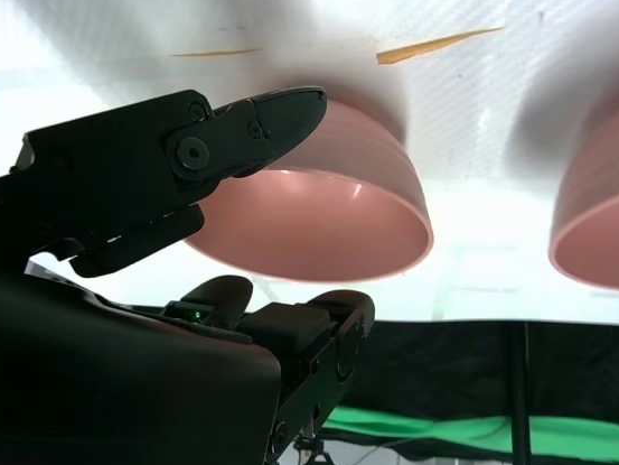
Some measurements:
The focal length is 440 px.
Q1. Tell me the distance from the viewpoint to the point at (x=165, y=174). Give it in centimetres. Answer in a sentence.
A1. I'd say 8.7cm.

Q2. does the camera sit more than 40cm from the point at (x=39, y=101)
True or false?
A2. False

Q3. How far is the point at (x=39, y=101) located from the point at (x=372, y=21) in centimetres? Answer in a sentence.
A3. I get 17.6cm.

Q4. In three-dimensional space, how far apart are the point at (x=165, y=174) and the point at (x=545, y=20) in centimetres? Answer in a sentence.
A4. It's about 14.8cm.

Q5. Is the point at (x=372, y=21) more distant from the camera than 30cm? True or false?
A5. False

